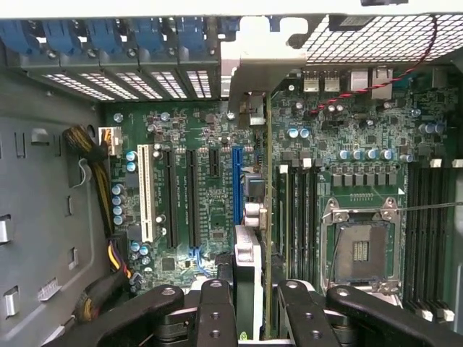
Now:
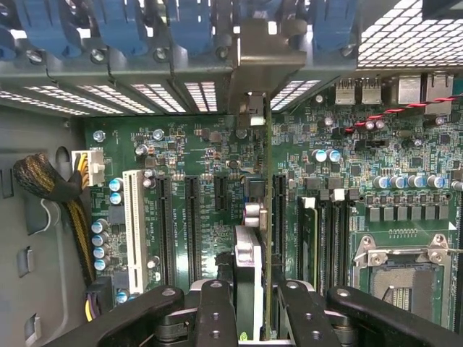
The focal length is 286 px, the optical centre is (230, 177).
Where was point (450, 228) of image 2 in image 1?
[399, 192]
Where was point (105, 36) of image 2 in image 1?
[138, 40]
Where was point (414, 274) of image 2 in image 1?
[371, 230]
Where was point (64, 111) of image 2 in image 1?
[94, 96]
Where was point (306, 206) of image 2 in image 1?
[281, 171]
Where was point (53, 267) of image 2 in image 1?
[84, 216]
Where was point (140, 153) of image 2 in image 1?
[151, 131]
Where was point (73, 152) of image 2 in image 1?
[99, 128]
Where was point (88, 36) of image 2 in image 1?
[125, 40]
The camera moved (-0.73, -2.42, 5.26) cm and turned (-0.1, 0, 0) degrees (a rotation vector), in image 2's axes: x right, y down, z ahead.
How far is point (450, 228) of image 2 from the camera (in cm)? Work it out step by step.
In image 1: (399, 192)
Lens distortion: small
Without the rotation = (399, 192) rotated by (0.1, 0, 0) degrees = (399, 191)
Parallax in x = 399 - 450 = -51 px
Pixels from centre = 399 - 230 = 169 px
Depth = (focal length * move right - pixels from centre * move ahead) / parallax = (286 * (-0.73) - 169 * 5.26) / (-51) = (-208.78 - 888.94) / (-51) = -1097.72 / (-51) = 21.5 cm
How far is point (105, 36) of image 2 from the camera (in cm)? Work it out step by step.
In image 1: (138, 40)
Lens distortion: small
Without the rotation = (138, 40) rotated by (0.1, 0, 0) degrees = (138, 39)
Parallax in x = 138 - 105 = 33 px
Pixels from centre = 138 - 230 = -92 px
Depth = (focal length * move right - pixels from centre * move ahead) / parallax = (286 * (-0.73) - (-92) * 5.26) / 33 = (-208.78 - (-483.92)) / 33 = 275.14 / 33 = 8.3 cm
